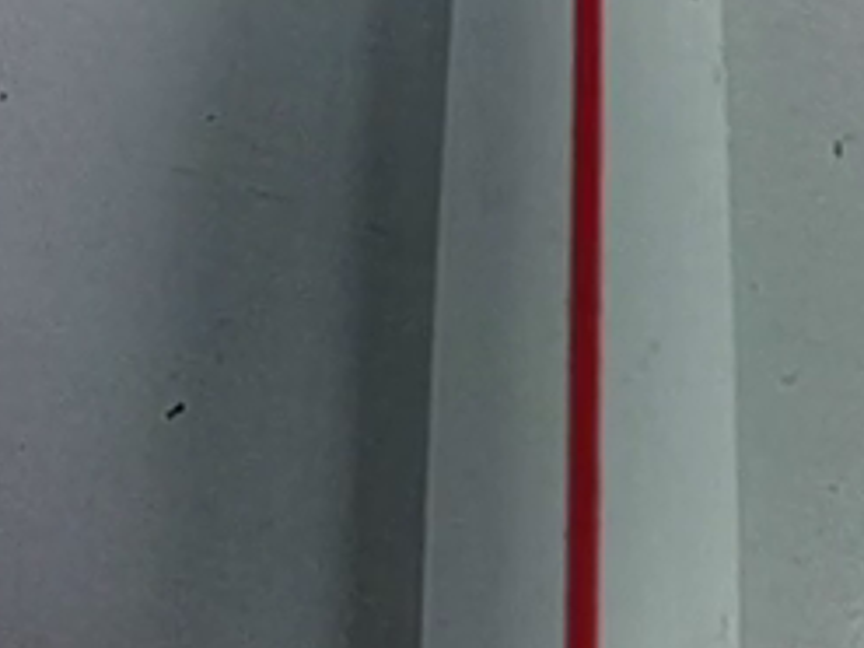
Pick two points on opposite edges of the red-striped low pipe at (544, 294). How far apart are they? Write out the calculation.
Physical size ≈ 2.7 cm
Opposite edges: (438, 294), (729, 294)
Size in pixels = 729 - 438 = 291 px
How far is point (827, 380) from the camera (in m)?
0.111
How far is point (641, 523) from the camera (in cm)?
9.9
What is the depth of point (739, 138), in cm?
11.9
